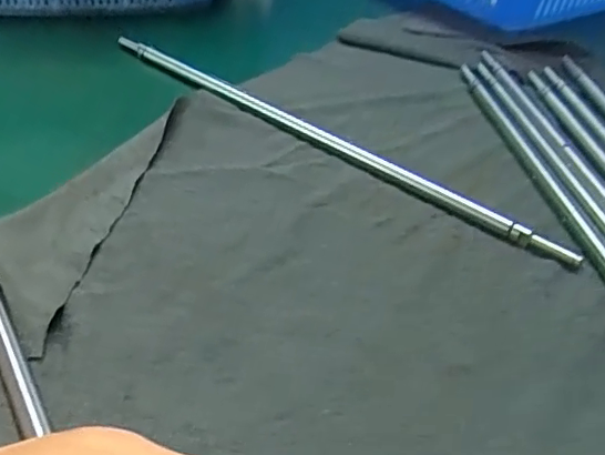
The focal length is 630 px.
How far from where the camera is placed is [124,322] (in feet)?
0.674

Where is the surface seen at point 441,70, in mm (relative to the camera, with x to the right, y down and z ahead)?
(78, -88, 356)

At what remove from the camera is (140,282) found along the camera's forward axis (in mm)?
222

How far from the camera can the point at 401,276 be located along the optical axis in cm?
22.4

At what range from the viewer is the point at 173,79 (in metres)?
0.358

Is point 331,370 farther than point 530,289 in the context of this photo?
No

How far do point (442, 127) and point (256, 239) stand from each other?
0.123 meters

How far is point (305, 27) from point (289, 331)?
40.1cm

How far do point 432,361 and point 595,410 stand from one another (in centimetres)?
4.7

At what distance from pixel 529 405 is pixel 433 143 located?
0.486ft

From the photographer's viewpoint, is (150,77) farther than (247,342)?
Yes

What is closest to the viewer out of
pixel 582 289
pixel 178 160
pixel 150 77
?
pixel 582 289

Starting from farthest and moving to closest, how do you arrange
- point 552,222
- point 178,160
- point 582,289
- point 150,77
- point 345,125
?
1. point 150,77
2. point 345,125
3. point 178,160
4. point 552,222
5. point 582,289

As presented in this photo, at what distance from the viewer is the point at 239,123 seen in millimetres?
310

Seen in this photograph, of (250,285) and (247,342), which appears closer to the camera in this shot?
(247,342)

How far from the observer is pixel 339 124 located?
32.0 centimetres

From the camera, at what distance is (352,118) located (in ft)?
1.059

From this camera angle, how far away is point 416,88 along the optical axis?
1.123ft

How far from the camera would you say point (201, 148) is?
294mm

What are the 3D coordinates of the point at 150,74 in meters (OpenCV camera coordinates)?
(-0.090, -0.090, 0.372)

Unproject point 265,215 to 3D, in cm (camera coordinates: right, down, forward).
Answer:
(-1.5, -0.5, 25.6)

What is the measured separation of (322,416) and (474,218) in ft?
0.351

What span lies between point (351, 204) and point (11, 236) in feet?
0.427
